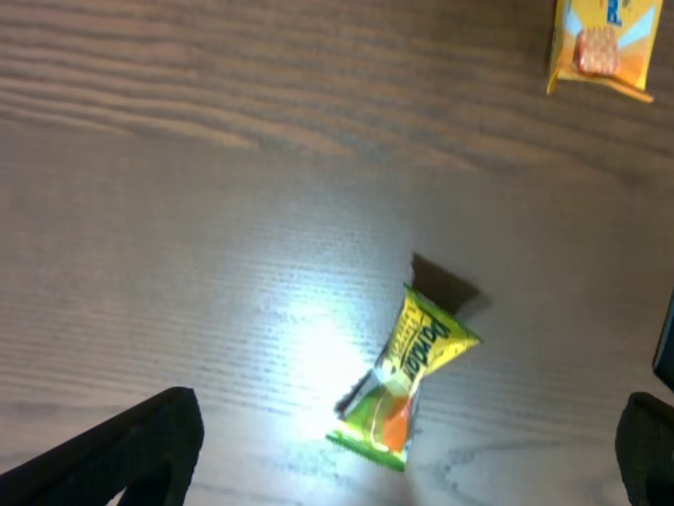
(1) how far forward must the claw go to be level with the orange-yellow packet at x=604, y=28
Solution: Around 18.8 cm to go.
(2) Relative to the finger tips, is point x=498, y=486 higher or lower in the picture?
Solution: Point x=498, y=486 is lower in the picture.
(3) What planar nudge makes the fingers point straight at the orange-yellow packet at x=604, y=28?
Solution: 10.2 cm to the right and 7.4 cm up in the gripper frame.
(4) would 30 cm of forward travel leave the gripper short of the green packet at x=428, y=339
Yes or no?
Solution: no
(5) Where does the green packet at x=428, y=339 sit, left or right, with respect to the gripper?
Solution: From what I can see, right.
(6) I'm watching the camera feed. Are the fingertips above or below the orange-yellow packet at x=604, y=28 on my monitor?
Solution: In the picture, the fingertips are below the orange-yellow packet at x=604, y=28.
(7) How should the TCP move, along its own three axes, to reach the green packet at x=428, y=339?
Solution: In the end effector's frame, the offset from the fingertips to the green packet at x=428, y=339 is 1.4 cm to the right, 8.8 cm down and 14.4 cm forward.
